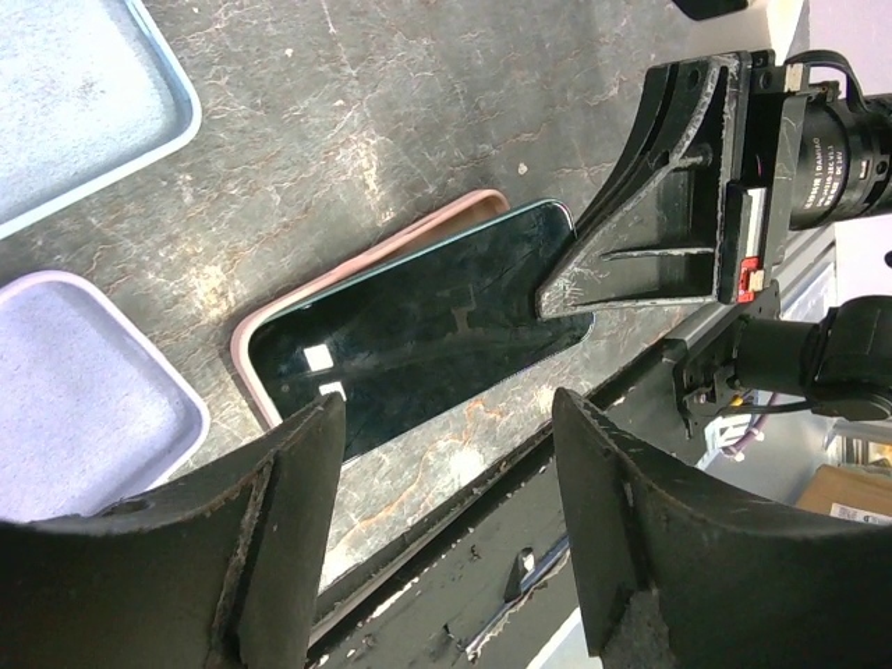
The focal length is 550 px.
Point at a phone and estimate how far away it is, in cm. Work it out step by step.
Location: (410, 337)
Opposite edges: (276, 405), (552, 267)
Size in the image = √((552 - 276)² + (405 - 267)²) = 309 px
Real size ≈ 12.9 cm
Distance from the camera = focal length × real size / size in the image = 550 × 12.9 / 309 = 23.0 cm
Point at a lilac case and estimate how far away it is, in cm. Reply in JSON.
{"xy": [101, 418], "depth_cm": 17.6}
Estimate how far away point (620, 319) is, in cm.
37.7
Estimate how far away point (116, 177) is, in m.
0.17
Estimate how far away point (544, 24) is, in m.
0.30
